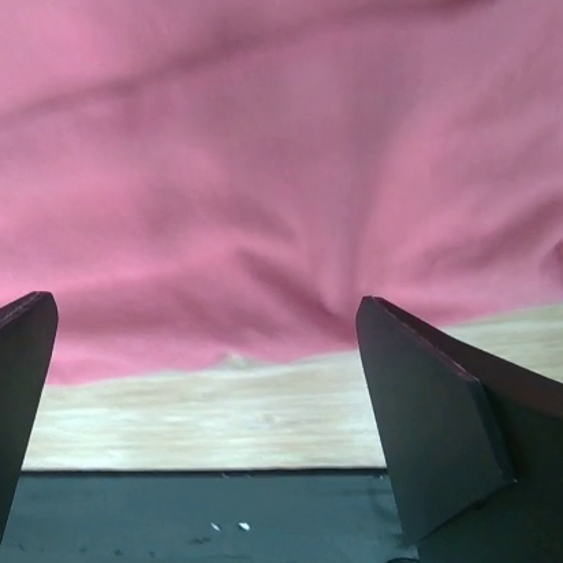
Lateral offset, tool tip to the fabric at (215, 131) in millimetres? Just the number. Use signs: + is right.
+3
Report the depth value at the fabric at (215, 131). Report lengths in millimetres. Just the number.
202
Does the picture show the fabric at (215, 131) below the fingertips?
no
